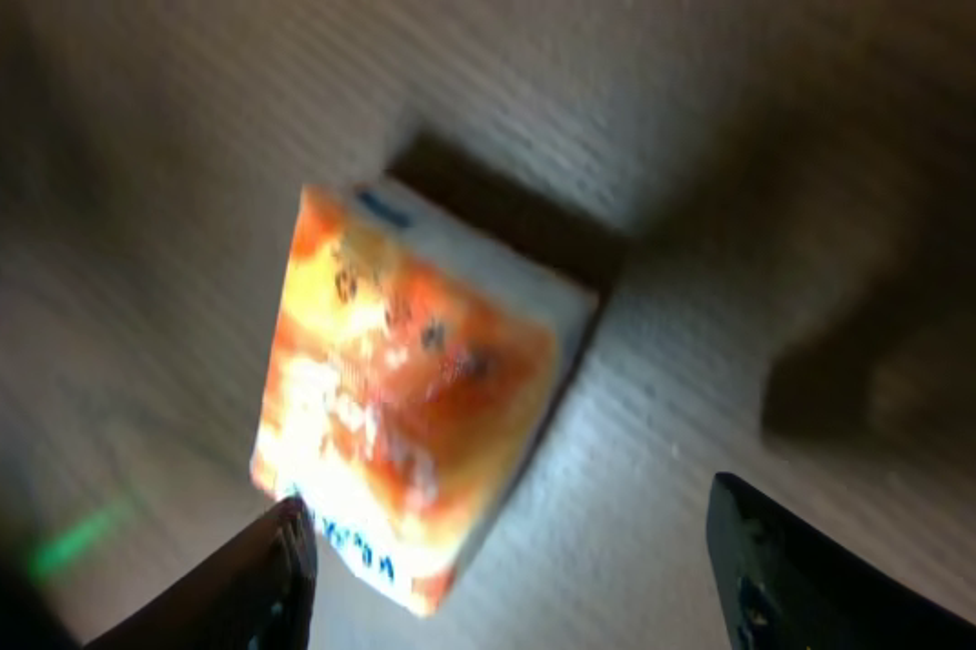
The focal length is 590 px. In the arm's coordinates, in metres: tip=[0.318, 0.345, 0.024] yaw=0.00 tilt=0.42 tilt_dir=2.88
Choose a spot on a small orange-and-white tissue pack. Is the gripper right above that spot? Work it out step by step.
Small orange-and-white tissue pack: pixel (430, 330)
Spot straight below the gripper: (522, 488)
Gap right in the picture ≈ -0.012 m
Gap up in the picture ≈ 0.032 m
Picture right, in the arm's axes = (cos(yaw), sin(yaw)) = (cos(0.00), sin(0.00)) = (1.000, 0.000)
Picture up, in the arm's axes = (-sin(yaw), cos(yaw)) = (0.000, 1.000)
Move = gap right × picture right + gap up × picture up = -0.012 × (1.000, 0.000) + 0.032 × (0.000, 1.000) = (-0.012, 0.032) m
Goal = tip + move = (0.318, 0.345) + (-0.012, 0.032) = (0.306, 0.377) m
Length of the move = √((-0.012)² + 0.032²) = 0.034 m
Lined up (within 0.02 m)? 0.034 ≥ 0.02, so no
